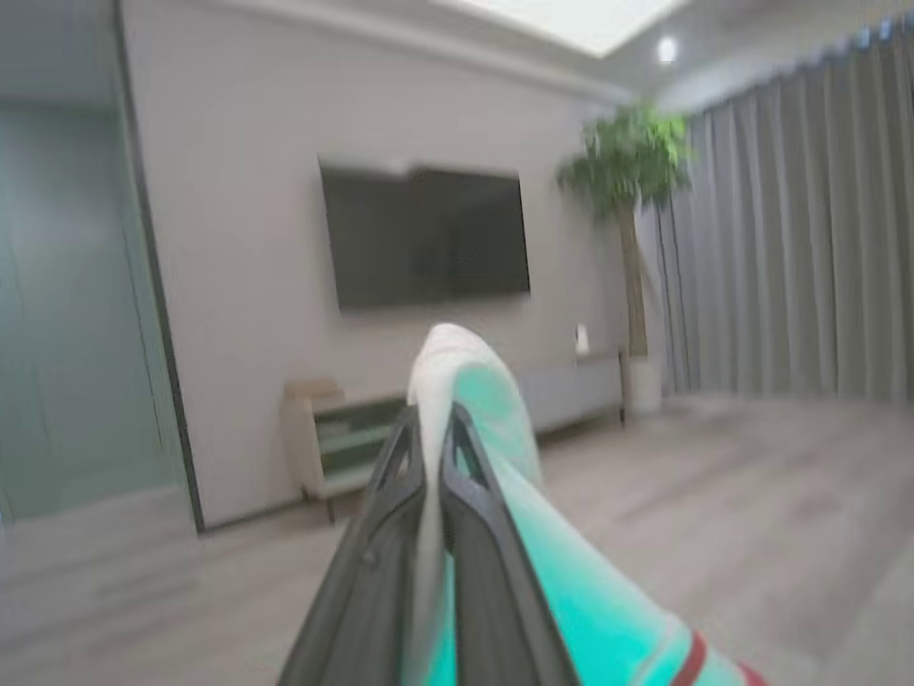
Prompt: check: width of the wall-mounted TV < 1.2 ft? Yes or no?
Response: No

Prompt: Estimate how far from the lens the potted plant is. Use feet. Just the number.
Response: 9.3

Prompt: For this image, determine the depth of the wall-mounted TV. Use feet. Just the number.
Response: 7.9

